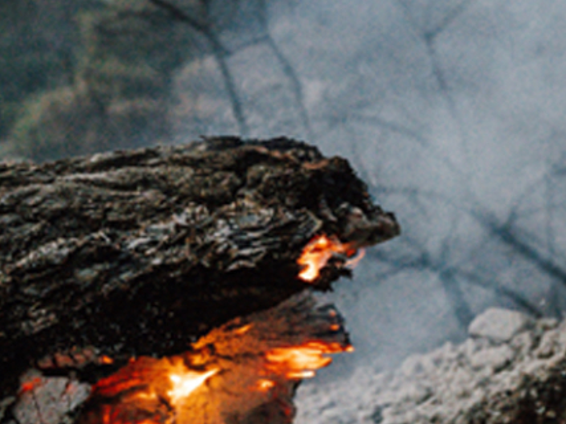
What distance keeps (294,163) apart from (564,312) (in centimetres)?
377

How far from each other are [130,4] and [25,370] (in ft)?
44.8

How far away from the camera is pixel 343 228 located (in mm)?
2704

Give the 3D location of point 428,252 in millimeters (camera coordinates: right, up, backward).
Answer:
(858, -236, -6454)

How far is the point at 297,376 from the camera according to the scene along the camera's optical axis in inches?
128

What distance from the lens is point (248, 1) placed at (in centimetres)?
1195

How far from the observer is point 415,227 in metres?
6.76

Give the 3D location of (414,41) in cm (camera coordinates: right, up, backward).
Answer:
(114, 169, -916)

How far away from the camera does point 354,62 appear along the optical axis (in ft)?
30.8

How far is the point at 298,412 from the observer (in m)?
4.87

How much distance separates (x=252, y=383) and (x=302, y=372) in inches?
7.0

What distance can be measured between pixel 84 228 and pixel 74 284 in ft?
0.56

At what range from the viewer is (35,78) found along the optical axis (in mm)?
24872

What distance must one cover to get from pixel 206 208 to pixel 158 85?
1291 cm

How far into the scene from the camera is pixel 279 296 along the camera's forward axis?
271 centimetres

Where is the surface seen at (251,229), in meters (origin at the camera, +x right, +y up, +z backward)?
(-0.12, -0.04, -2.52)

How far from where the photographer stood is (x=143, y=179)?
260 centimetres
